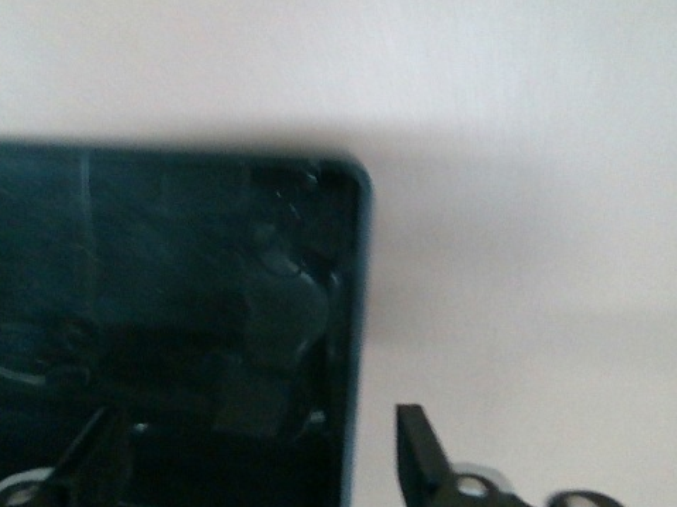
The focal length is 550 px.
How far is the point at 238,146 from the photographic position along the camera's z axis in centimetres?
28.6

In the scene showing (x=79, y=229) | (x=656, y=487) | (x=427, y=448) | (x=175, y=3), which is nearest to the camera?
(x=427, y=448)

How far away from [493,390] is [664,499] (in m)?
0.114

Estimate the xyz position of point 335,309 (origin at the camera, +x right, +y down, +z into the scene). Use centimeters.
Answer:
(-0.2, 3.1, 30.4)

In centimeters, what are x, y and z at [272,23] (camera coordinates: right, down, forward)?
(-3.4, -11.7, 26.9)

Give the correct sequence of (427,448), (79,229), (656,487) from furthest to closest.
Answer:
1. (656,487)
2. (79,229)
3. (427,448)

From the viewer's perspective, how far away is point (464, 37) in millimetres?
267

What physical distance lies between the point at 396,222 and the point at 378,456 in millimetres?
140

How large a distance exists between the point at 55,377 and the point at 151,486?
90 millimetres

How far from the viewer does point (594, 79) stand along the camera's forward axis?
0.883 ft

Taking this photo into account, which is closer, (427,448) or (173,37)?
(427,448)

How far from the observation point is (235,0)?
0.267 metres

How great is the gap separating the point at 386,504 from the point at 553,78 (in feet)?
0.838

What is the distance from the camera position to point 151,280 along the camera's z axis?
0.305 meters

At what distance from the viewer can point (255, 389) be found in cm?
31.8

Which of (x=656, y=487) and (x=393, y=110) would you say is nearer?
(x=393, y=110)

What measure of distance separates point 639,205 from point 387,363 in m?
0.153

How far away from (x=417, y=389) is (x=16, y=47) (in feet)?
0.953

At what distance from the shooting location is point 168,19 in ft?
0.887

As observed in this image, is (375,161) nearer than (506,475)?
Yes

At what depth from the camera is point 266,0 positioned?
10.48 inches

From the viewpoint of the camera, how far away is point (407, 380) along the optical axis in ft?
1.030

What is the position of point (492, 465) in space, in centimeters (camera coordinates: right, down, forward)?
(8.7, 12.0, 32.4)
